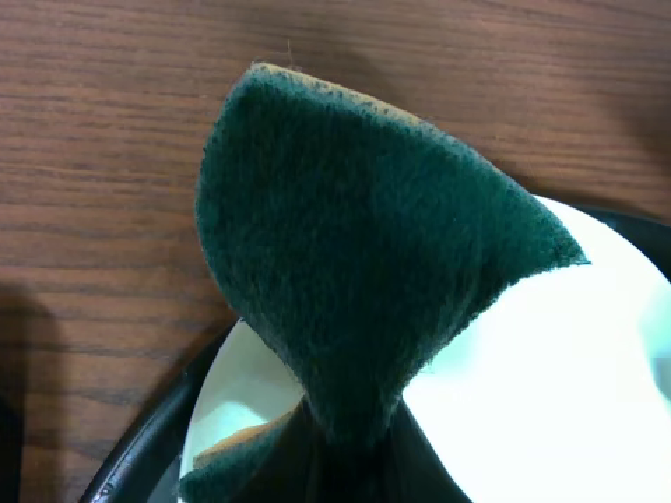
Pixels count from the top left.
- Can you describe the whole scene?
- A dark green, fuzzy piece of material with a yellowish underside is pinched near the bottom of the view by what looks like a dark gripper. Beneath it is a smooth white surface with a rounded edge and a black rim or object around it. The background is a brown wooden surface with visible grain.
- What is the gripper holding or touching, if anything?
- A dark green, fuzzy piece of material
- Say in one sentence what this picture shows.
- It shows a close-up of a pinched, dark green fuzzy material with a yellowish back, over a rounded white surface on brown wood.
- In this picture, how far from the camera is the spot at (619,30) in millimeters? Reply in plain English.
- It's 214 millimeters away.
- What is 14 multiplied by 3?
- 14 multiplied by 3 is 42.
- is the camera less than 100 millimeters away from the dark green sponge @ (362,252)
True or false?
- true
